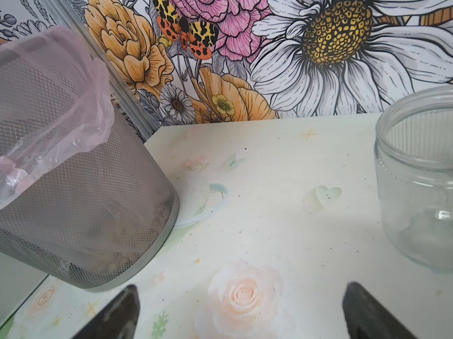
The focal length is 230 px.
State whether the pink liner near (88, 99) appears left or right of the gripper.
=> left
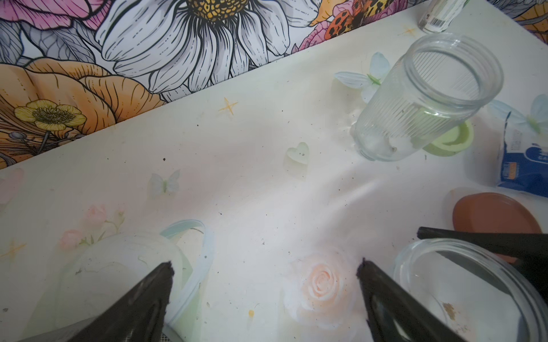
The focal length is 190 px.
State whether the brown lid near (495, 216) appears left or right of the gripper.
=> right
